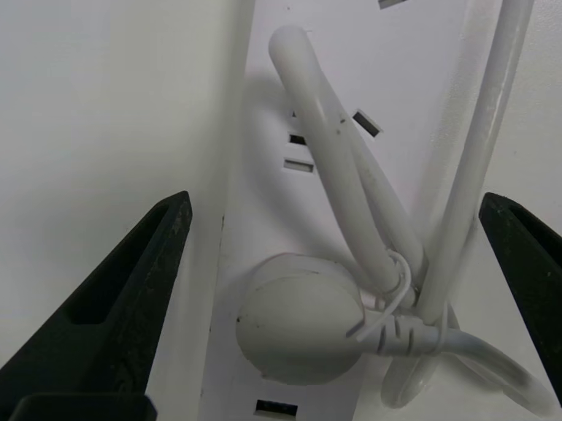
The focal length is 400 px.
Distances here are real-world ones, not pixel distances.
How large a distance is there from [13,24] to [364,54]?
11.3 centimetres

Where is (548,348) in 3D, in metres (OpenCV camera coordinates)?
(0.061, 0.032, 0.086)

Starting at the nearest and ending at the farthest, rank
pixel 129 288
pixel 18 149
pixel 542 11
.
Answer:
1. pixel 129 288
2. pixel 542 11
3. pixel 18 149

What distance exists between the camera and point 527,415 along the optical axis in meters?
0.15

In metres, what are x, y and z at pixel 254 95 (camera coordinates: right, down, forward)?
(-0.006, -0.029, 0.099)

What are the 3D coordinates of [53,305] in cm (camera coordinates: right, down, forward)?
(-8.7, 3.7, 15.7)

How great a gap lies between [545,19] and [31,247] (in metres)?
0.19

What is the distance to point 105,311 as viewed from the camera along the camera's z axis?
0.272 feet

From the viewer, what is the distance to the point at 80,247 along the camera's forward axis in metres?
0.15

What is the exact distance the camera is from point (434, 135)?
0.321ft

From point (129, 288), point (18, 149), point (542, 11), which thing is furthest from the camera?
point (18, 149)

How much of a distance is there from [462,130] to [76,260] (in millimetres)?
138

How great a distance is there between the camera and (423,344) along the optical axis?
97 millimetres

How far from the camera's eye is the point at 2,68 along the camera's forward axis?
0.442 ft

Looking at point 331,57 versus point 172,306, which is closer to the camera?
point 331,57

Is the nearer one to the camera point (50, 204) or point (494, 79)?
point (494, 79)

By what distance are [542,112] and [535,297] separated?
0.07m

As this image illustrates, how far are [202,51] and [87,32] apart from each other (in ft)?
0.12

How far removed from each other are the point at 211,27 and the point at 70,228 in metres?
0.09

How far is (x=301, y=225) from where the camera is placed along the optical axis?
0.341ft

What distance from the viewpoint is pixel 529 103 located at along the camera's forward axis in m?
0.12

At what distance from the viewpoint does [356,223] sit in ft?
0.31
